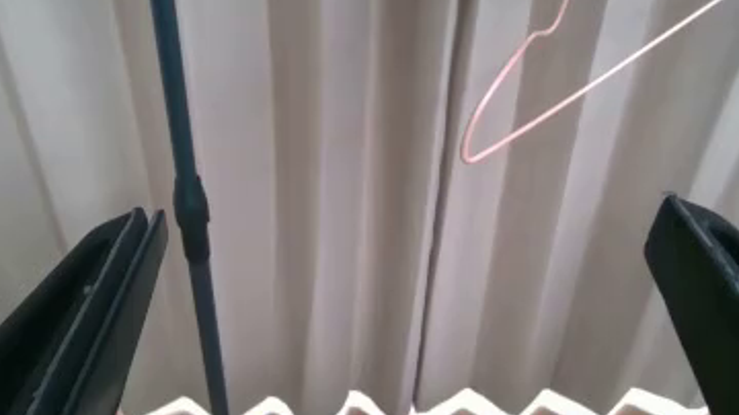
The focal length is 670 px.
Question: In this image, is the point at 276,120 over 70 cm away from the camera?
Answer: Yes.

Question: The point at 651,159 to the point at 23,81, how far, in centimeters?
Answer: Approx. 96.2 cm.

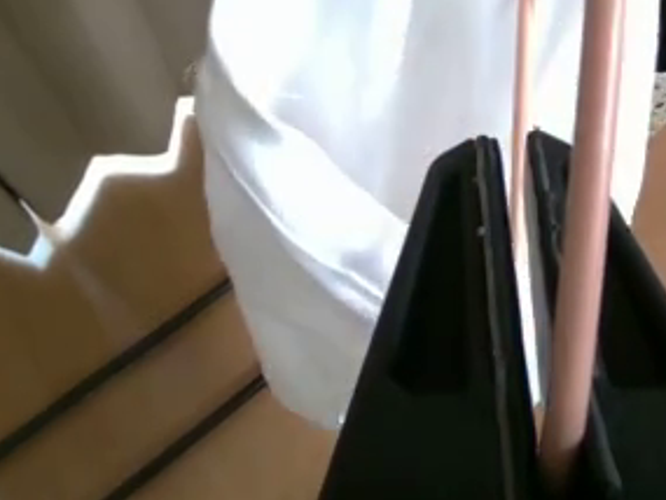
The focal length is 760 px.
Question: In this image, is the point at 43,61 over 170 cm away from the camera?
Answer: No.

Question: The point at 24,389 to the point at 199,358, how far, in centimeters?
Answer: Approx. 25.7 cm.

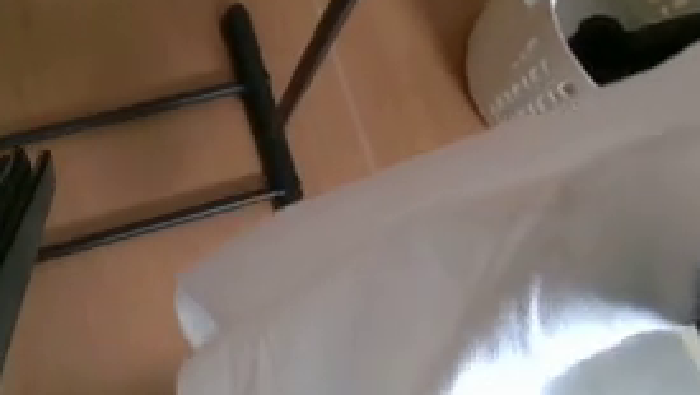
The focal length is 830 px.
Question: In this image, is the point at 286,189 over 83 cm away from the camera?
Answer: Yes.

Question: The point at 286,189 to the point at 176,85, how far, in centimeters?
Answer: Approx. 22.2 cm.

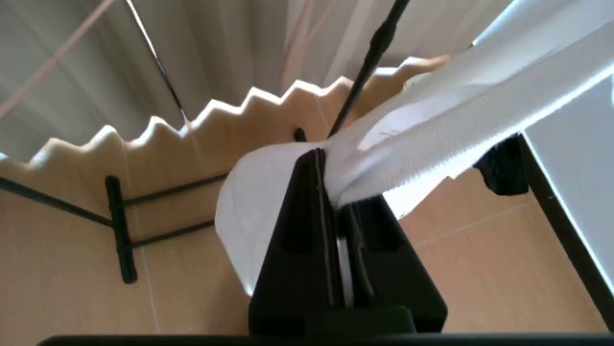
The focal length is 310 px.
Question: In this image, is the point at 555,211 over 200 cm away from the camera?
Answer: No.

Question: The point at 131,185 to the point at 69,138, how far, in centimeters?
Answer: Approx. 26.3 cm.

